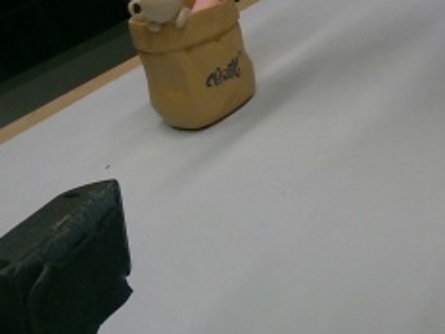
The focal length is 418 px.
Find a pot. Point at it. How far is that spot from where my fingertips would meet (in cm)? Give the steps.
Where the fingertips would meet: at (317, 226), depth ≈ 11.2 cm
Pot: at (194, 68), depth ≈ 28.6 cm
Forward = object depth − fingertip depth = 28.6 − 11.2 = 17.4 cm
Right of the fingertips ≈ -6.9 cm
Down from the fingertips ≈ -10.6 cm
Straight-line distance = √(forward² + right² + down²) = √(17.4² + (-6.9)² + (-10.6)²) = 21.5 cm
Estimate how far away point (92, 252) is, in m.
0.08
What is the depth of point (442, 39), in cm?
35.1
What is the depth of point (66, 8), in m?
1.56
